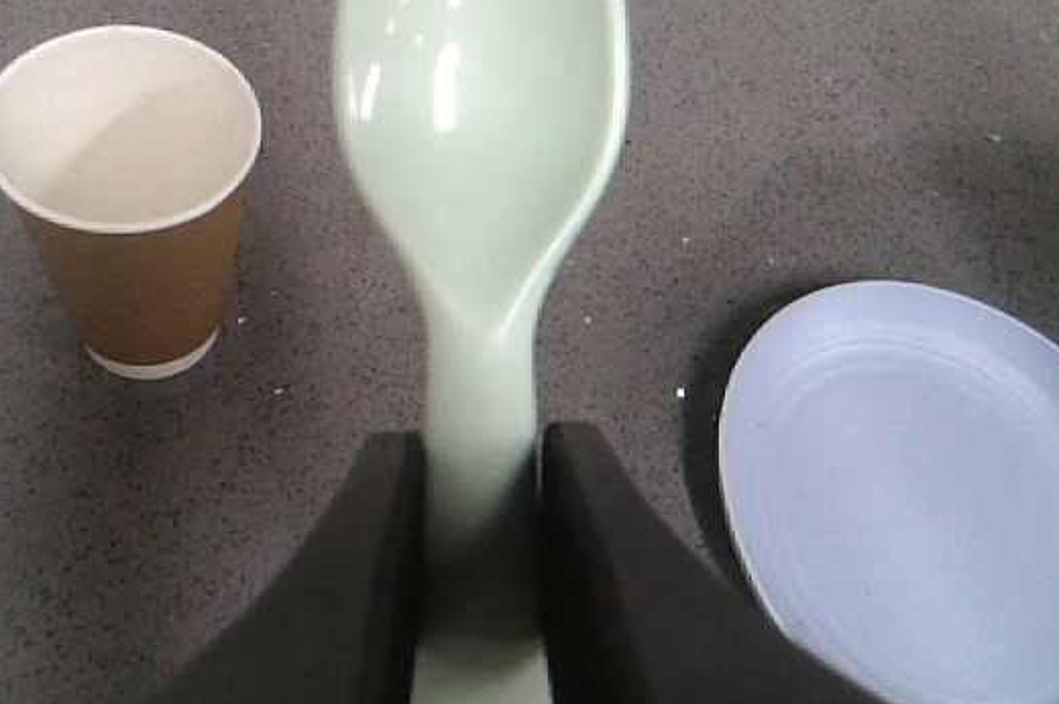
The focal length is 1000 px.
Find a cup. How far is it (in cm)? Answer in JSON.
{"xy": [117, 129], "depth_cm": 38.6}
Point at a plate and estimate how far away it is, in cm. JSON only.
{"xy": [935, 481], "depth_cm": 45.7}
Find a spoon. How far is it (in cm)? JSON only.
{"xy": [483, 53], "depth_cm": 13.3}
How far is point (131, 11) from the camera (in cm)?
54.1
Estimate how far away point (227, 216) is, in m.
0.34
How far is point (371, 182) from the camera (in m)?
0.13
